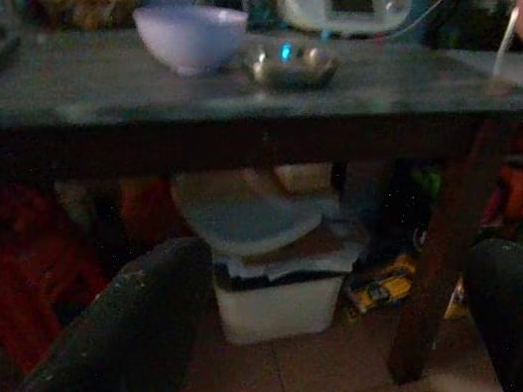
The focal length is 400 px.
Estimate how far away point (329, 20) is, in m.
0.77
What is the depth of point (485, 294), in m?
0.09
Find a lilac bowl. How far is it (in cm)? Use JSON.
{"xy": [189, 39], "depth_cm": 46.5}
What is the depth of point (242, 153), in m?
0.47
